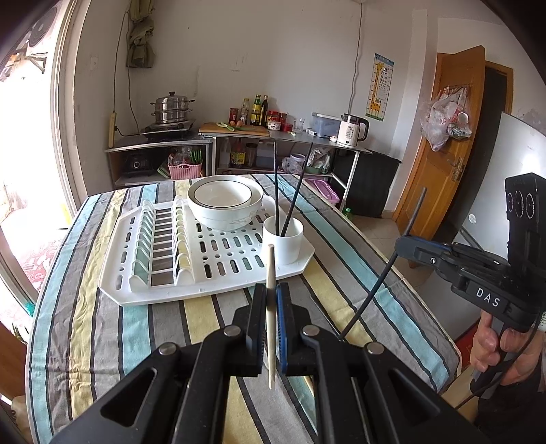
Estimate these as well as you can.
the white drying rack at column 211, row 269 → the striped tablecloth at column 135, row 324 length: 15.4 cm
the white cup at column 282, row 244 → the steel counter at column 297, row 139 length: 112.1 cm
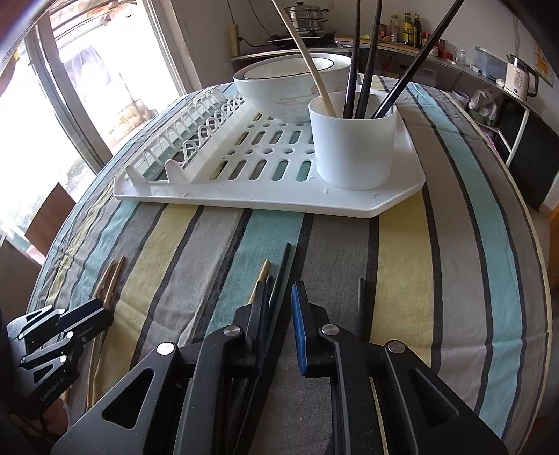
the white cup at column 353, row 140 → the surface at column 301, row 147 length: 9.5 cm
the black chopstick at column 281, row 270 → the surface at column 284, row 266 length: 0.3 cm
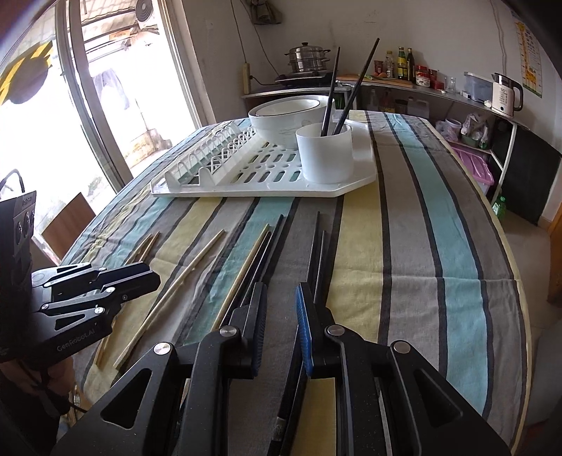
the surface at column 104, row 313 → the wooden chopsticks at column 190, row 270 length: 11.1 cm
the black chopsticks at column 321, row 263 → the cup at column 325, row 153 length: 12.1 cm
